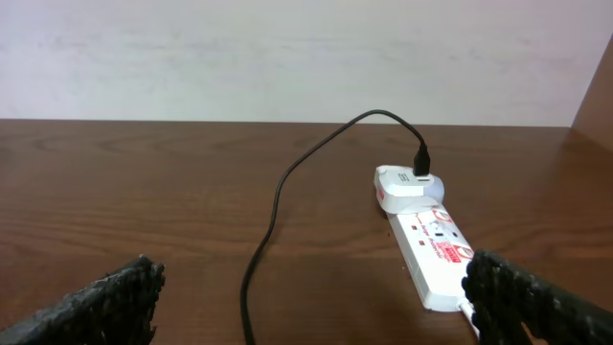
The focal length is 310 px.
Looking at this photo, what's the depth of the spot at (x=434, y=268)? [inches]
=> 10.9 inches, roughly.
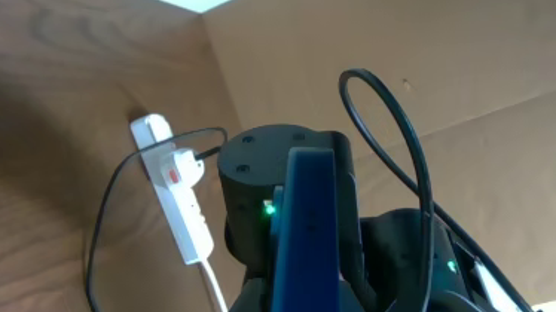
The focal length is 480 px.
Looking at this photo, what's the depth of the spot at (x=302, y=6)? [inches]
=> 39.8 inches, roughly.
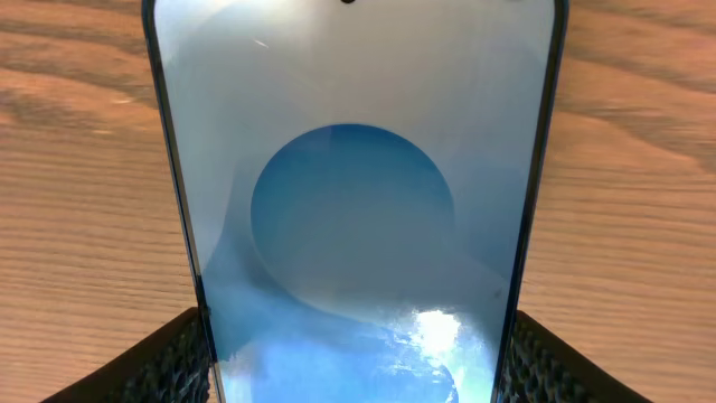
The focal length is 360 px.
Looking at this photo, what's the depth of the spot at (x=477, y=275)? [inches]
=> 3.4 inches, roughly.
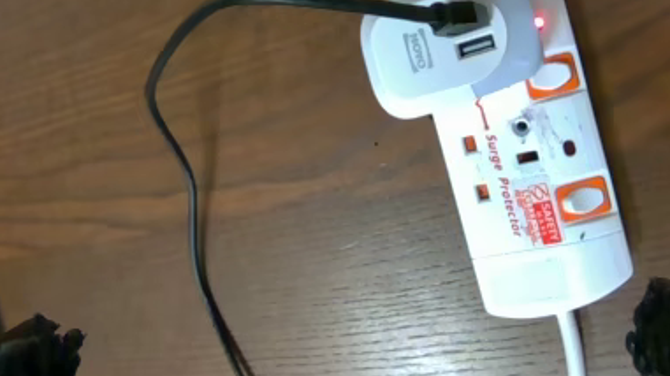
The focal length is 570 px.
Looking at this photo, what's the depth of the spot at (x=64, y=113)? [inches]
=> 14.2 inches, roughly.
